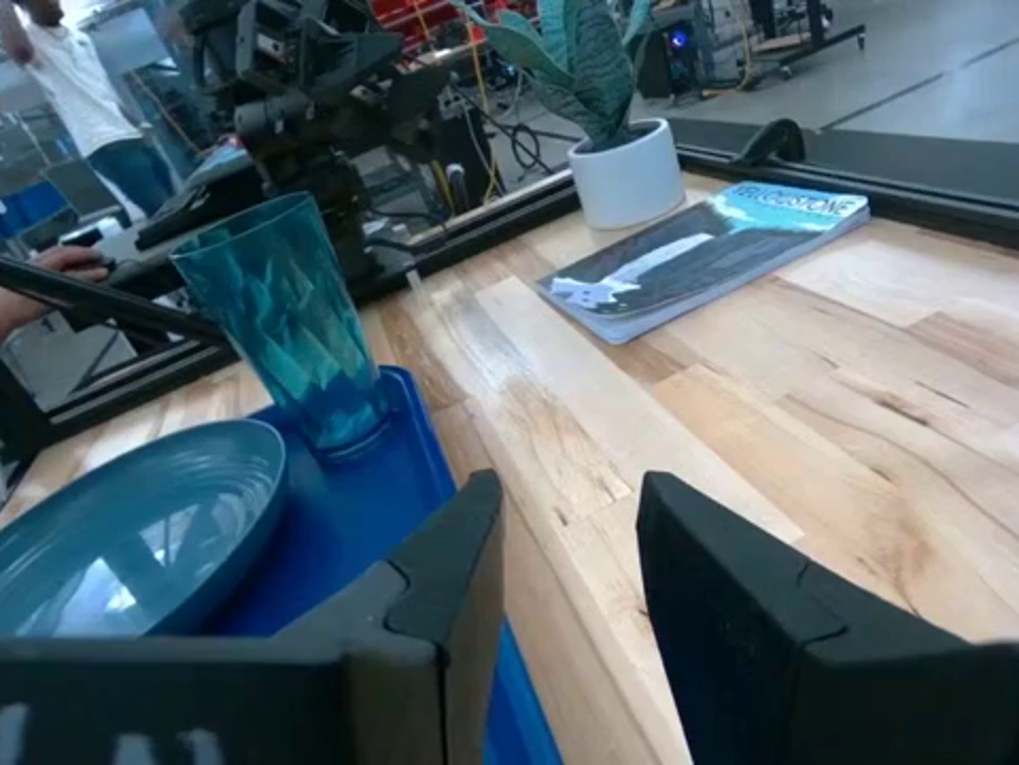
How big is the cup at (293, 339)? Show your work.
Real span ≈ 16.0 cm
Opposite edges: (236, 215), (343, 446)
Apparent span = √((343 − 236)² + (446 − 215)²) = 255 px
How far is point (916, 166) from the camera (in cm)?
259.5
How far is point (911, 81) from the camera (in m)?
3.380
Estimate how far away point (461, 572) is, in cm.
7.1
